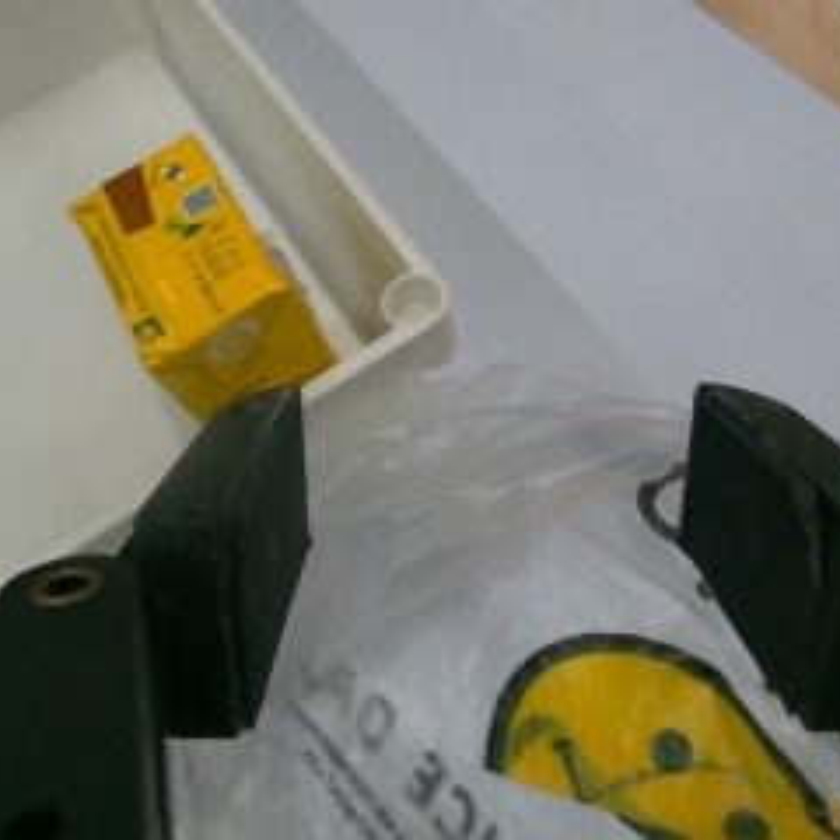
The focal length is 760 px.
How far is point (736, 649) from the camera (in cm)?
22.9
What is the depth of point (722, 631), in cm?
23.2
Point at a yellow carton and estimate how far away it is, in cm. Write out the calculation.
Pixel: (229, 341)
Edges: (132, 325), (264, 246)
Apparent span = √((264 − 132)² + (325 − 246)²) = 154 px
Real span ≈ 3.7 cm
Depth = focal length × real span / apparent span = 760 × 3.7 / 154 = 18.3 cm
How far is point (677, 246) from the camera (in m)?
0.294
